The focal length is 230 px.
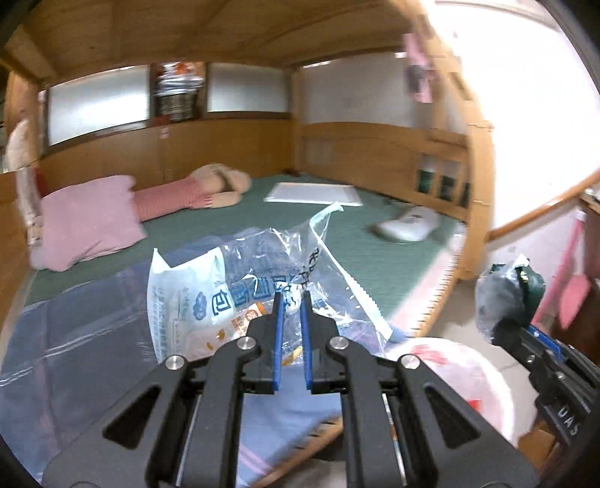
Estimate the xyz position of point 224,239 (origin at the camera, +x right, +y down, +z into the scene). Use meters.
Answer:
(-0.236, -0.006, 0.798)

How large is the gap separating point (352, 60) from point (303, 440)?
6.123 ft

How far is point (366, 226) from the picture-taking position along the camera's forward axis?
92.7 cm

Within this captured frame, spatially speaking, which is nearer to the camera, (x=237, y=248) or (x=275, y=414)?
(x=237, y=248)

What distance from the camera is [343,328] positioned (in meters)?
0.133

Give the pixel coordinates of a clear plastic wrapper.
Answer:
(225, 297)

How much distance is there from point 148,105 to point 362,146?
1.408 meters

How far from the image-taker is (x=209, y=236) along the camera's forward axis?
822 millimetres

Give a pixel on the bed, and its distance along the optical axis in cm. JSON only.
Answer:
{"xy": [379, 240], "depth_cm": 81.2}

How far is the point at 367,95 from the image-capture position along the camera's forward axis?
1.251m

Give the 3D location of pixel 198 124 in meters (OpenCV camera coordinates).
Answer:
(-0.601, -0.760, 1.279)

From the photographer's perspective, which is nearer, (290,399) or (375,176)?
(290,399)

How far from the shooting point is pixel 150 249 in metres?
0.729

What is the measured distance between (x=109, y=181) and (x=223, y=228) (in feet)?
2.129

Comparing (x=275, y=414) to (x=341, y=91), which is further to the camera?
(x=341, y=91)

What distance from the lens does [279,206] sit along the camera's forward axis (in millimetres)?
1127

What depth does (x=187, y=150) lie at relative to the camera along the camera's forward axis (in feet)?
4.257

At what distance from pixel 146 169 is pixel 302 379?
1.394 m

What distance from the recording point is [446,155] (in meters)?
0.937
